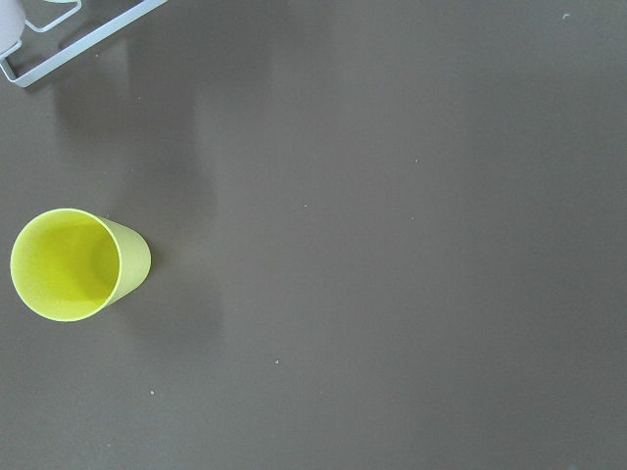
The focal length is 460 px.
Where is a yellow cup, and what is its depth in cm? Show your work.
Location: (73, 264)
Opposite edges: (59, 321), (96, 216)
Span in pixels = √((96 − 59)² + (321 − 216)²) = 111 px
Real span ≈ 8.6 cm
Depth = focal length × real span / span in pixels = 460 × 8.6 / 111 = 35.6 cm
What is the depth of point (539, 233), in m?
0.383
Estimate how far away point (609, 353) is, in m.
0.381
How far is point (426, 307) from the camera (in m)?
0.385
